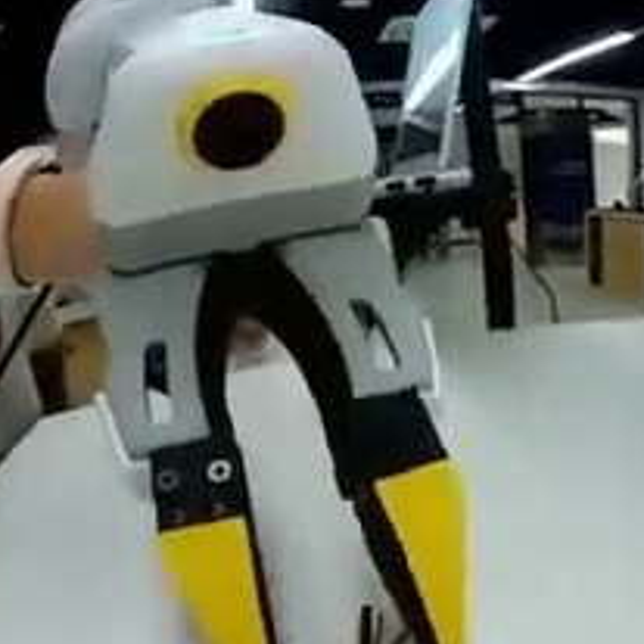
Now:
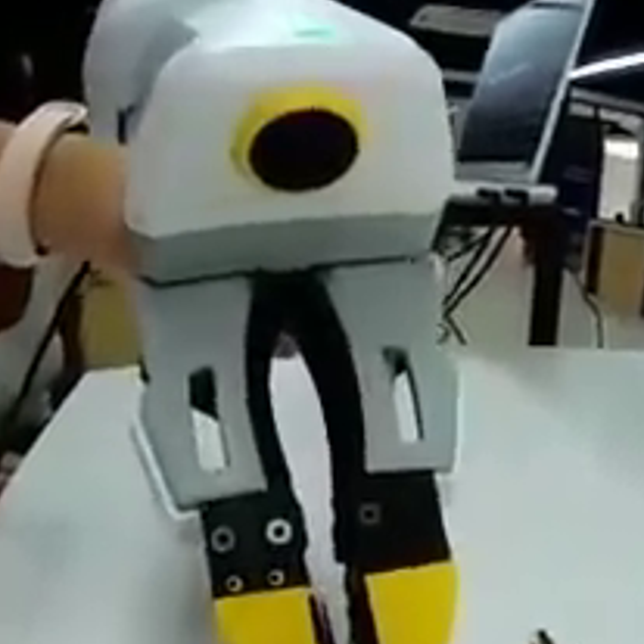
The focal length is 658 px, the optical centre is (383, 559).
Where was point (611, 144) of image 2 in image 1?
[599, 132]
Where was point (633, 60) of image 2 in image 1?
[604, 45]
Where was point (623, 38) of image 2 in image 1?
[591, 24]
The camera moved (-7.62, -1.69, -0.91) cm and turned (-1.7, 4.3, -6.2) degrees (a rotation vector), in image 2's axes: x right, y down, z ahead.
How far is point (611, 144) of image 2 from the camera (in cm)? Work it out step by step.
In image 1: (599, 132)
Lens distortion: too large to triangulate
Depth ≈ 490.6 cm
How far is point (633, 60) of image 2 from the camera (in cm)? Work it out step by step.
In image 1: (604, 45)
Lens distortion: too large to triangulate
Depth ≈ 428.6 cm
